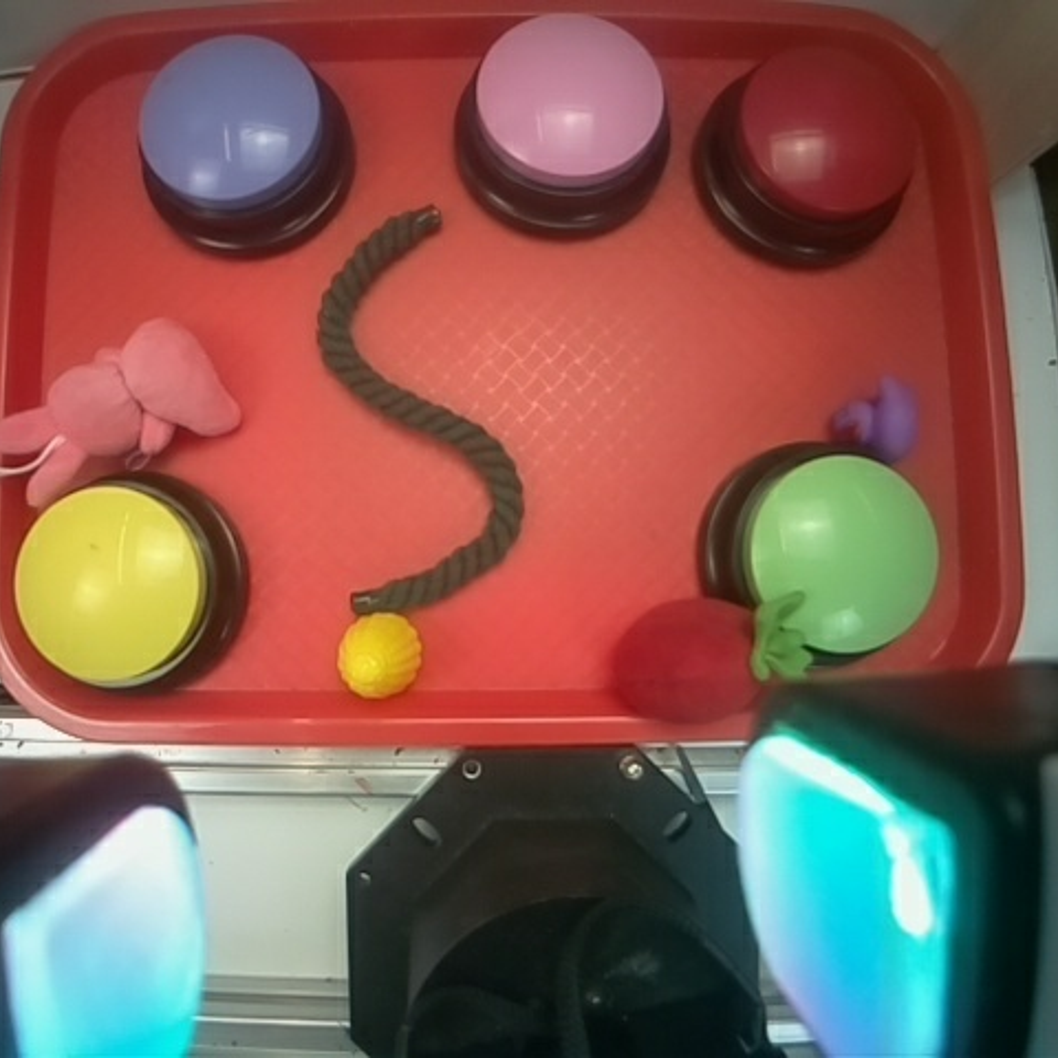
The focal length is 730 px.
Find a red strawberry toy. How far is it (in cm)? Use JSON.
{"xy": [691, 657], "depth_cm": 25.3}
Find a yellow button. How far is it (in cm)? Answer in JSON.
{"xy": [113, 580], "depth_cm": 24.5}
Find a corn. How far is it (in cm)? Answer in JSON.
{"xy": [380, 655], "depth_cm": 25.5}
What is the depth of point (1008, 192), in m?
0.31
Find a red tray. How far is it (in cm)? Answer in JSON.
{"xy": [492, 662], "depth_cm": 28.3}
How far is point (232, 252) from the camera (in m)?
0.28
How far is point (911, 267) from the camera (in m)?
0.29
